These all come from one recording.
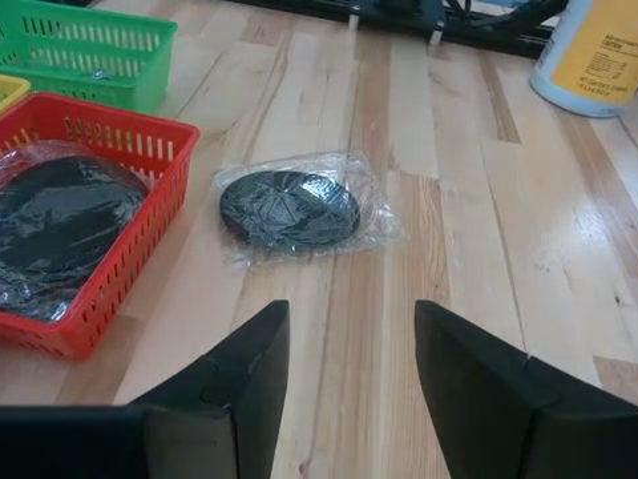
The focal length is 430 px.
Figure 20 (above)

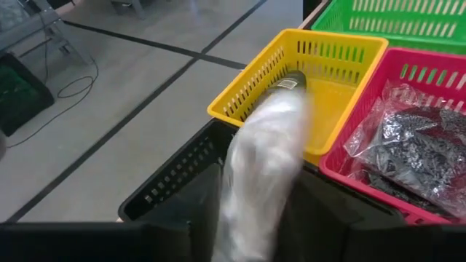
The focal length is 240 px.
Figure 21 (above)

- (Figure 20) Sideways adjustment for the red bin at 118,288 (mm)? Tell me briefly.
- Something like 115 mm left.
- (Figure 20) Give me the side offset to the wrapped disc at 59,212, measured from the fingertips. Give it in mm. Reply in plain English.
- 158 mm left to line up with the wrapped disc at 59,212.
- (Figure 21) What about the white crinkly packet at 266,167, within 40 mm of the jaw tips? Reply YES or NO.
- YES
